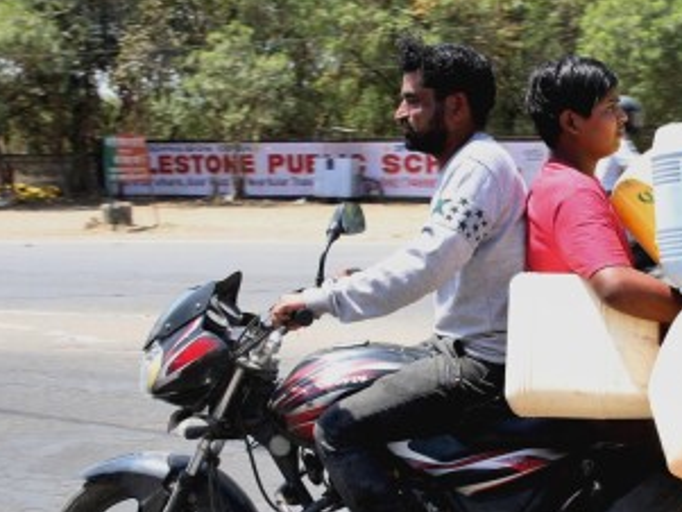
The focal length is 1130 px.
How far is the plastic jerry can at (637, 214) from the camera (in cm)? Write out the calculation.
Opposite edges: (643, 154), (655, 262)
Actual span ≈ 27.3 cm
Span in pixels = √((655 − 643)² + (262 − 154)²) = 109 px
Distance = focal length × actual span / span in pixels = 1130 × 27.3 / 109 = 283.0 cm
